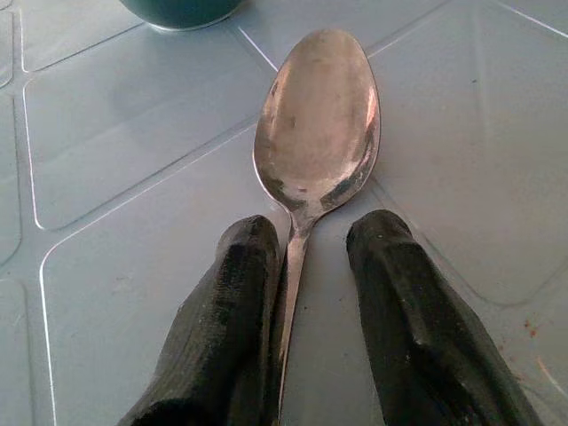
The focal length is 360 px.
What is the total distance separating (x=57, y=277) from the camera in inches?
4.49

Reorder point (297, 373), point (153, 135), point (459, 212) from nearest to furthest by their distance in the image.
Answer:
point (297, 373) → point (459, 212) → point (153, 135)

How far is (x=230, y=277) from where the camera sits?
69 millimetres

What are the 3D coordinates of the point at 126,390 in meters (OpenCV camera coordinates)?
(-0.040, 0.047, 0.092)

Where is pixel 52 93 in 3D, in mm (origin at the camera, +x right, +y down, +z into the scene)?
(-109, -55, 172)

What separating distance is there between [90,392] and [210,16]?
0.16 metres

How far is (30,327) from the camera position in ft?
0.35

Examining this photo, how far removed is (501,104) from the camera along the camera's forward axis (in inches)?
5.03

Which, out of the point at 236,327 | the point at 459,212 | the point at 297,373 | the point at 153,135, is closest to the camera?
the point at 236,327

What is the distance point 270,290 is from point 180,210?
56mm

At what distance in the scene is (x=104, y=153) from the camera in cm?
14.2

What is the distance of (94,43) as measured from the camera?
0.19 metres

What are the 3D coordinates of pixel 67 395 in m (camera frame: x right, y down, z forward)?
(-0.056, 0.049, 0.093)

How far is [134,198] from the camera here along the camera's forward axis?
0.13 meters

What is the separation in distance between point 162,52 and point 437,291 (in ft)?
0.55

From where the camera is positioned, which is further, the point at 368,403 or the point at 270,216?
the point at 270,216

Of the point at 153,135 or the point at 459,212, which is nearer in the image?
the point at 459,212

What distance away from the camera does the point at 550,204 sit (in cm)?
10.6

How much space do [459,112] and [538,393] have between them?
90mm

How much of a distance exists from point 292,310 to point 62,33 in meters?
0.20

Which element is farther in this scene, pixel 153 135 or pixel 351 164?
pixel 153 135

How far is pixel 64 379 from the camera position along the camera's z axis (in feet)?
0.31

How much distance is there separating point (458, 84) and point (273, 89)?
0.233ft
